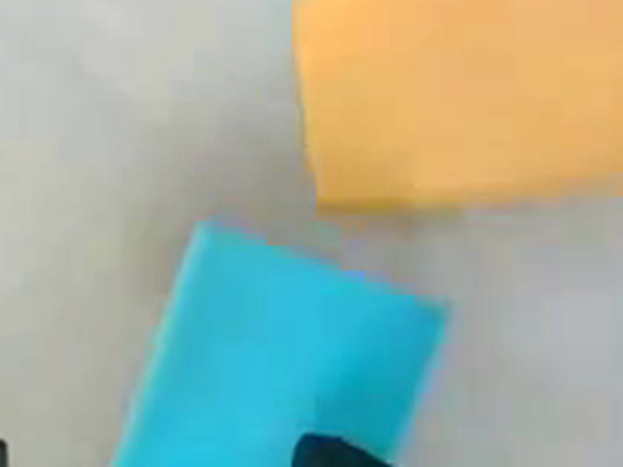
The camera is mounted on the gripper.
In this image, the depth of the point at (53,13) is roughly 4.7 inches.
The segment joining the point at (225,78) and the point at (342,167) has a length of 0.7 inches.
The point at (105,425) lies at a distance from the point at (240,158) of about 1.5 inches.
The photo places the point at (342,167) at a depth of 4.7 inches.
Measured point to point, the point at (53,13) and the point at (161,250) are 1.3 inches apart.
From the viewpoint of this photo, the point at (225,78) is 4.9 inches away.
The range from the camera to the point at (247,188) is 4.9 inches.
